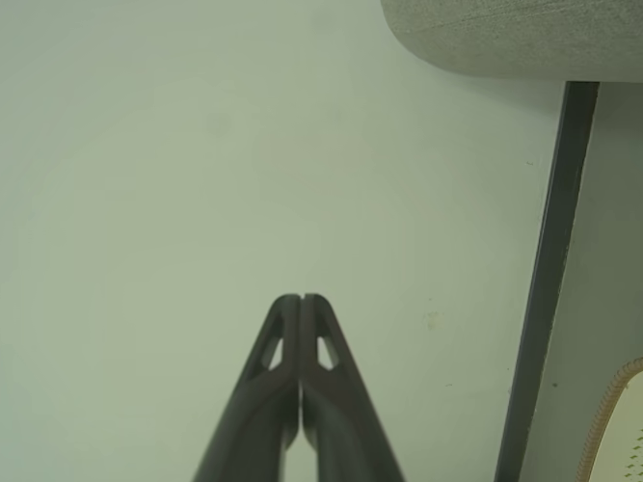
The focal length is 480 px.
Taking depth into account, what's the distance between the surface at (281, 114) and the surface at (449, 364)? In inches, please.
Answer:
That's roughly 18.1 inches.
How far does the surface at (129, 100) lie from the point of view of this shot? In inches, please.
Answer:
About 21.4 inches from the camera.
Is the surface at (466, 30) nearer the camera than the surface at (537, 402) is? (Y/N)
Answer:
Y
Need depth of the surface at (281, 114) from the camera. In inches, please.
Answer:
22.8 inches from the camera.
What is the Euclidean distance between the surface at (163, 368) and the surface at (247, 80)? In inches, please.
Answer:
That's roughly 15.9 inches.
